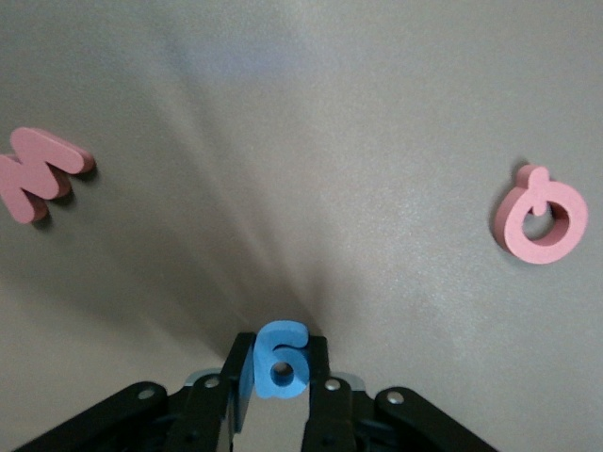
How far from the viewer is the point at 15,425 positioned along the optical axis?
0.531 feet

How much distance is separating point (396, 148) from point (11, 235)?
0.501ft

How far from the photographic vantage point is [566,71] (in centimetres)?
13.3

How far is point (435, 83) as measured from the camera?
13.3 centimetres

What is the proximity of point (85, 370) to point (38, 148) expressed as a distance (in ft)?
0.310

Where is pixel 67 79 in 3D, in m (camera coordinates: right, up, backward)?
(-0.084, 0.053, -0.129)

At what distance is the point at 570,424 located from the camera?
172 millimetres

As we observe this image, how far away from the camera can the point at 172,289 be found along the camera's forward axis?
5.86 inches

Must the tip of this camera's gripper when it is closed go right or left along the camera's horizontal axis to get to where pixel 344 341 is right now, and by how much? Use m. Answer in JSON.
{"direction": "right", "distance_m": 0.028}

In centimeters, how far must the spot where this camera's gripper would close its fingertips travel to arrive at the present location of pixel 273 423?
2.7

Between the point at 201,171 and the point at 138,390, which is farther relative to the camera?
the point at 201,171

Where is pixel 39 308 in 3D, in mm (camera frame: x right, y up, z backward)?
(-109, -32, -149)

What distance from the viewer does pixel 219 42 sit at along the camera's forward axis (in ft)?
0.417

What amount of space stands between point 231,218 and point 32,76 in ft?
0.280

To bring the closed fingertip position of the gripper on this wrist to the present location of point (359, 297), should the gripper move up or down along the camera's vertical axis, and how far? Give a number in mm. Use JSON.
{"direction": "up", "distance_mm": 34}

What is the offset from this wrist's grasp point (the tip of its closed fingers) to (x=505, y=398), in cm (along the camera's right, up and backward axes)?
(10.3, -1.6, -0.3)

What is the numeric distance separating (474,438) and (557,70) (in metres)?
0.129

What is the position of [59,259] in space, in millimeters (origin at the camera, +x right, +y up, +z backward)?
(-98, -12, -144)

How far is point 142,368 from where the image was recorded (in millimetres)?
157

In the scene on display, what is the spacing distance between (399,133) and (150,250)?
4.22 inches

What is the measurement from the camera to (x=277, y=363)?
0.155 metres

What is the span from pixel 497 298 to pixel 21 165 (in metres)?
0.192

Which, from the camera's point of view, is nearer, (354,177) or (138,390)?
(138,390)

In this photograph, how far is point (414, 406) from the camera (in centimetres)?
10.6
